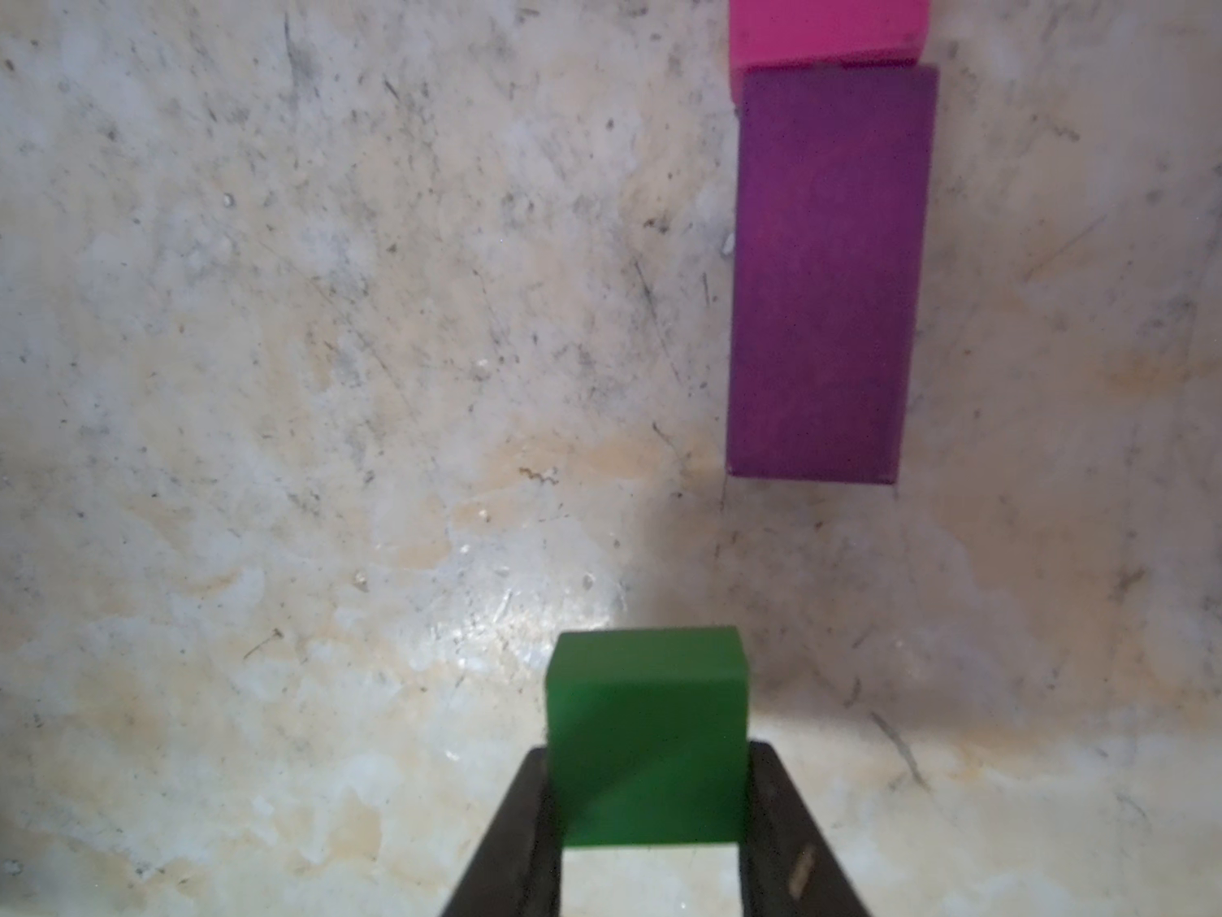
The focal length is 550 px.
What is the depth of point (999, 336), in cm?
10.0
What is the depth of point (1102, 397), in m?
0.10
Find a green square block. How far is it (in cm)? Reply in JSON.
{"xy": [645, 726], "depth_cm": 8.4}
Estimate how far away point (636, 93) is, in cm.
10.2
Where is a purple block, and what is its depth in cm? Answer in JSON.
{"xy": [825, 271], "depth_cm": 8.9}
